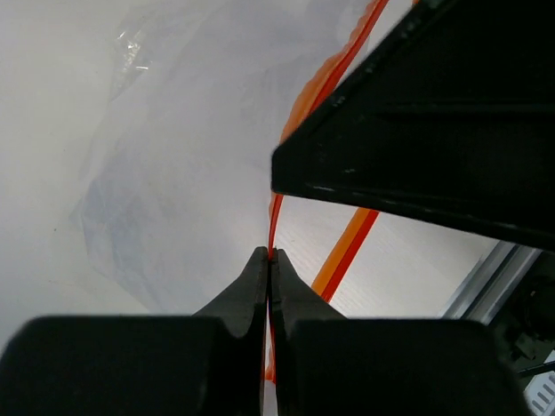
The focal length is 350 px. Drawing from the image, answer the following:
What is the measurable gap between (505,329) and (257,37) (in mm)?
407

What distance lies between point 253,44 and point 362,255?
245 mm

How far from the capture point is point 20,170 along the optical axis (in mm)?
317

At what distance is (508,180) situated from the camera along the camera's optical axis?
70 millimetres

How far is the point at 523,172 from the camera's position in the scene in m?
0.07

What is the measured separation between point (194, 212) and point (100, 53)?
0.584ft

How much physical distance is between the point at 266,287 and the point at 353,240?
26.9 cm

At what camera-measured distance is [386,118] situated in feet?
0.26

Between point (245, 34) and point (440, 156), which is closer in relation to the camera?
point (440, 156)

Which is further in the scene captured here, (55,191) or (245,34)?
(245,34)

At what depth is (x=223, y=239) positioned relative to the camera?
33.9 centimetres

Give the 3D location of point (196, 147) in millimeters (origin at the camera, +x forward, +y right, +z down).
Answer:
(341, -80, -60)

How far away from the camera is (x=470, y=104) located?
7.0cm

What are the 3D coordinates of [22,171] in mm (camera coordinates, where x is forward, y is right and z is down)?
(317, -236, -34)

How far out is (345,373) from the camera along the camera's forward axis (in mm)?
30

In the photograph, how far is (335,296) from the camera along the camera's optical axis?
0.35m

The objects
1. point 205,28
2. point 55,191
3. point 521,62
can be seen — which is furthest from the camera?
point 205,28
